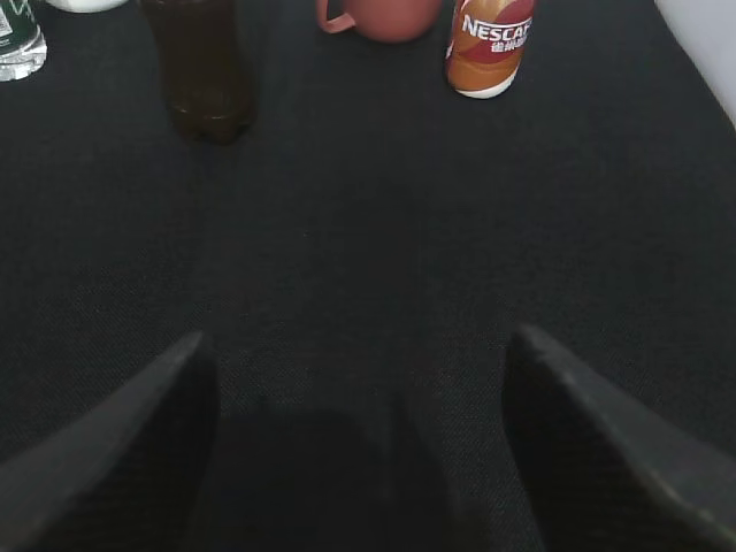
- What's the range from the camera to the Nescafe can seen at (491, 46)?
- I'd estimate 35.0 cm.
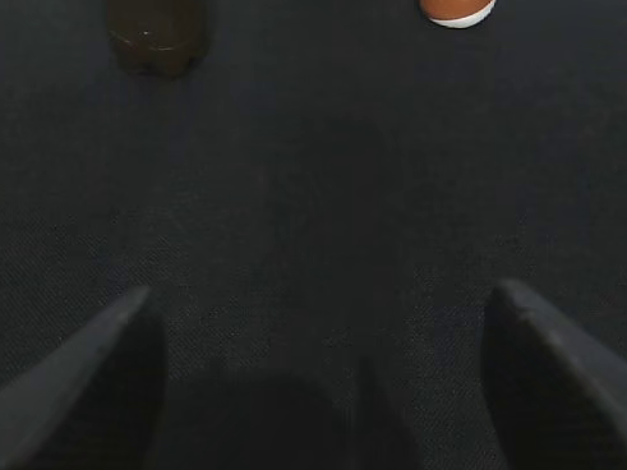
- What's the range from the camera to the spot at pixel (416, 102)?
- I'd estimate 34.0 cm.
